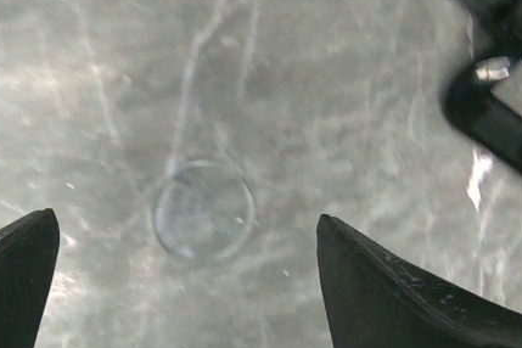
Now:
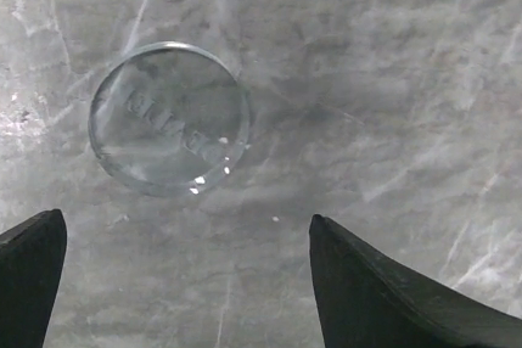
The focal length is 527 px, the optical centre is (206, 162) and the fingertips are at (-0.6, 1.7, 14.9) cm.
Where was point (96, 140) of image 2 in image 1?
[157, 233]
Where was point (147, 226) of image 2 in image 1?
[198, 292]
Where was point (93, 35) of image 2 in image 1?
[147, 166]
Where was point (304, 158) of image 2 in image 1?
[295, 224]
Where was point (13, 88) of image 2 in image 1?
[102, 207]
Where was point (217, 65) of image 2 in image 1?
[226, 172]
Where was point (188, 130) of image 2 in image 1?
[215, 217]
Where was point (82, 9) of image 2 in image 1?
[139, 151]
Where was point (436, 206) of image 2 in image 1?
[397, 245]
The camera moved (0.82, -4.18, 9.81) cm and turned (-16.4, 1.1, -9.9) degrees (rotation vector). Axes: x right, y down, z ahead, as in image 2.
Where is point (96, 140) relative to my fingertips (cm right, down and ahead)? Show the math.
In image 1: (157, 233)
Lens distortion: small
Corrected for the turn = (157, 233) rotated by (16.4, -1.1, 9.9) degrees = (148, 71)
Disparity in y = 71 - 140 = -69 px
Pixels from centre = 71 - 162 = -91 px
Depth = (focal length * move down - pixels from centre * move ahead) / disparity = (527 * (-4.18) - (-91) * 9.81) / (-69) = (-2202.86 - (-892.71)) / (-69) = -1310.15 / (-69) = 19.0 cm
Right of the camera = (x - centre x) * depth / focal length = (96 - 206) * 19.0 / 527 = -4.0 cm
Down from the camera = (y - centre y) * depth / focal length = (140 - 162) * 19.0 / 527 = -0.8 cm
Offset = (right, down, depth) - fingertips = (-4.0, -0.8, 19.0) - (-0.6, 1.7, 14.9) = (-3.4, -2.5, 4.1) cm
If I closed now, would that point be between the fingertips? no
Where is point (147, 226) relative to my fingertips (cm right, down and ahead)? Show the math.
In image 1: (198, 292)
Lens distortion: small
Corrected for the turn = (198, 292) rotated by (16.4, -1.1, 9.9) degrees = (179, 135)
Disparity in y = 135 - 226 = -91 px
Pixels from centre = 135 - 162 = -27 px
Depth = (focal length * move down - pixels from centre * move ahead) / disparity = (527 * (-4.18) - (-27) * 9.81) / (-91) = (-2202.86 - (-264.87)) / (-91) = -1937.99 / (-91) = 21.3 cm
Right of the camera = (x - centre x) * depth / focal length = (147 - 206) * 21.3 / 527 = -2.4 cm
Down from the camera = (y - centre y) * depth / focal length = (226 - 162) * 21.3 / 527 = 2.6 cm
Offset = (right, down, depth) - fingertips = (-2.4, 2.6, 21.3) - (-0.6, 1.7, 14.9) = (-1.8, 0.9, 6.4) cm
If I closed now, would that point be between the fingertips? no
